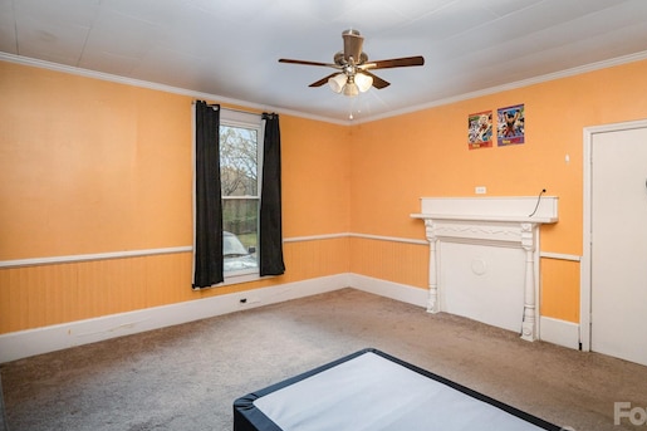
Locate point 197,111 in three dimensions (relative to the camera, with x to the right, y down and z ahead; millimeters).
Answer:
(-1444, -1212, 4118)

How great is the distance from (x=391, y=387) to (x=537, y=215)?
266 centimetres

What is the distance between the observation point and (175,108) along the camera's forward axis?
408 cm

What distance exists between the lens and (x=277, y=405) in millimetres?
1650

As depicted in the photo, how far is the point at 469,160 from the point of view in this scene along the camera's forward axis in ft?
13.4

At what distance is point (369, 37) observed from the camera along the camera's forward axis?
2.64 m

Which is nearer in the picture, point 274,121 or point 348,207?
point 274,121

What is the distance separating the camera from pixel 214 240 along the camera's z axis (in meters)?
4.24

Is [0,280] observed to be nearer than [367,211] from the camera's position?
Yes

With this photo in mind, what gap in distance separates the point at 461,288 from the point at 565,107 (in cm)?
225

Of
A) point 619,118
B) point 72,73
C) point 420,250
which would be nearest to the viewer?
point 619,118

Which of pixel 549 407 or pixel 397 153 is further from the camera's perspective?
pixel 397 153

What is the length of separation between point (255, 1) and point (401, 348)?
10.1 ft

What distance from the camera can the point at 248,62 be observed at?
3207 millimetres

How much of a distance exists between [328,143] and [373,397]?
13.9 feet

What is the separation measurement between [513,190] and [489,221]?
42 cm

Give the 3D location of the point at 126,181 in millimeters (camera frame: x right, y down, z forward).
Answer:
(-2070, -362, 3809)

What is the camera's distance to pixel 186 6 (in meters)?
2.31

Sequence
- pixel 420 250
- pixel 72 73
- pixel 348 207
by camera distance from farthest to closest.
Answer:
pixel 348 207 → pixel 420 250 → pixel 72 73

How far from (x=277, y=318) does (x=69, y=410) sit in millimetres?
2105

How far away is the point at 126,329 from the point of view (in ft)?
12.4

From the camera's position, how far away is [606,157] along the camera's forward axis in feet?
10.0

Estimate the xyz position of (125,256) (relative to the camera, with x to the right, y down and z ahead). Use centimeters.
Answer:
(-208, 43, 382)
